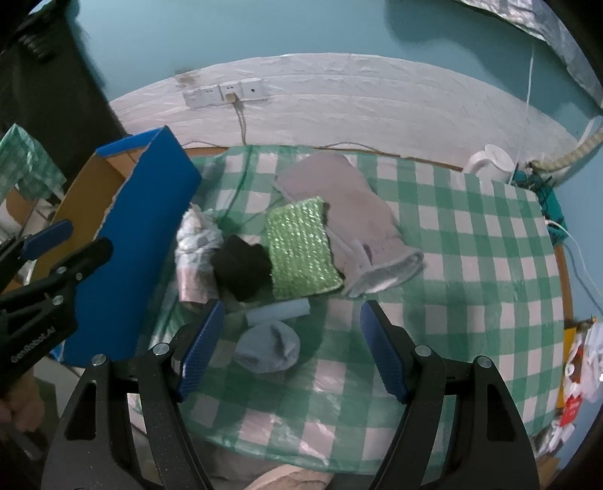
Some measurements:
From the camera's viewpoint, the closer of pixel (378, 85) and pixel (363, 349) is pixel (363, 349).
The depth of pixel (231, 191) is 315 mm.
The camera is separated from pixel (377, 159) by 307 mm.
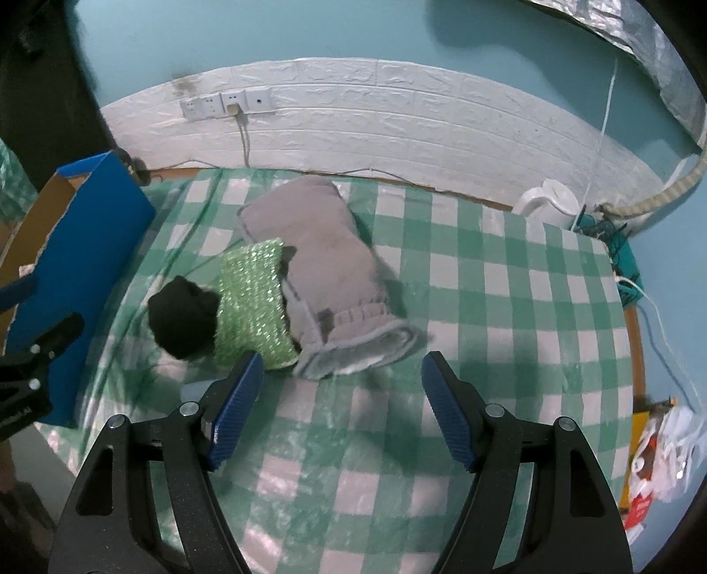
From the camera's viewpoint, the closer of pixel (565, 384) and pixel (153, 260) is pixel (565, 384).
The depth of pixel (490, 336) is 225 mm.
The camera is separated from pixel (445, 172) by 704 mm.
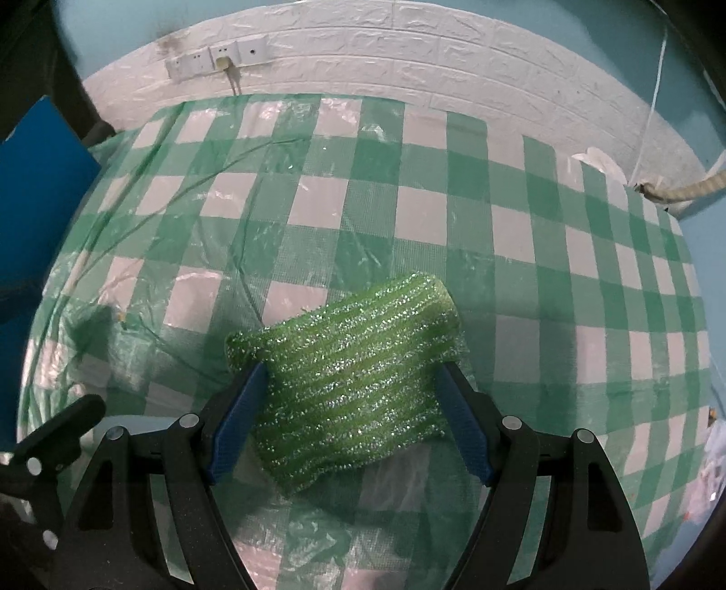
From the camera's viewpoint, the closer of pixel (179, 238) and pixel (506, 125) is pixel (179, 238).
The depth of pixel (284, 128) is 167 mm.
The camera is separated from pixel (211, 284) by 136 mm.
